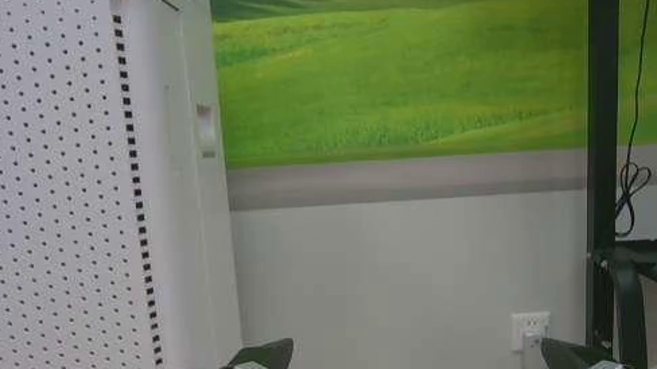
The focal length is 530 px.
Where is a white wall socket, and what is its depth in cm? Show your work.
Pixel: (537, 321)
Opposite edges: (512, 331), (547, 331)
Size in the image = 547 - 512 = 35 px
Physical size ~ 7.5 cm
Depth = focal length * physical size / size in the image = 530 * 7.5 / 35 = 113.6 cm
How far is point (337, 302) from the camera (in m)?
1.122
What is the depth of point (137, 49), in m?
0.568
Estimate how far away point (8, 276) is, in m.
0.584
